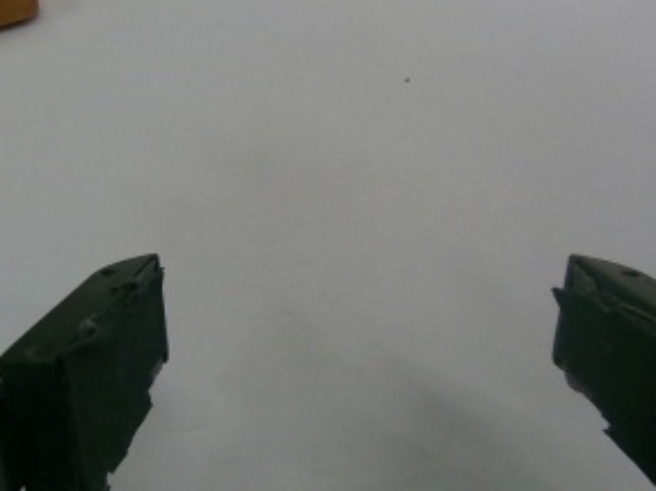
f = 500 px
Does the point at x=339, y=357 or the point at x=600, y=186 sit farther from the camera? point at x=600, y=186
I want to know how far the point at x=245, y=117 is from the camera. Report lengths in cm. 17.3
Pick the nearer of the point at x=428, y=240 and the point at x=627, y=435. point at x=627, y=435
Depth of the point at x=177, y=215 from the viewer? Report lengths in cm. 14.8
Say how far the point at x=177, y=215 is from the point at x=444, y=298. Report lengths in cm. 8.2
